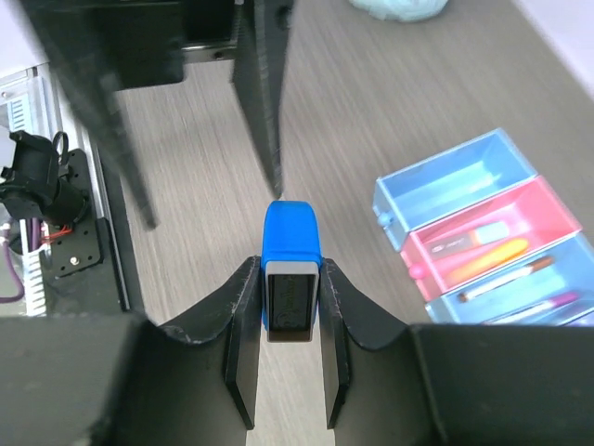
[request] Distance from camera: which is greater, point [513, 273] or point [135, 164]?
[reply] It's point [513, 273].
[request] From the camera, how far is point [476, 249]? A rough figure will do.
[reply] 457mm, roughly.
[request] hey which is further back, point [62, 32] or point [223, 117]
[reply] That's point [223, 117].
